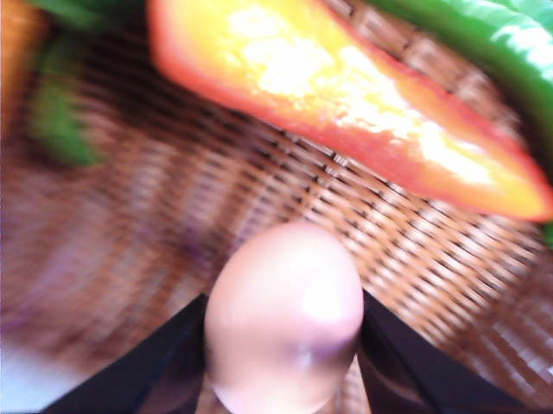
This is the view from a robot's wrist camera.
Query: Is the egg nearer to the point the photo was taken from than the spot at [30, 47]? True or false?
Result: True.
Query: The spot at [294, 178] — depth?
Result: 15.2 cm.
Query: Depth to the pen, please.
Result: Pen not found.
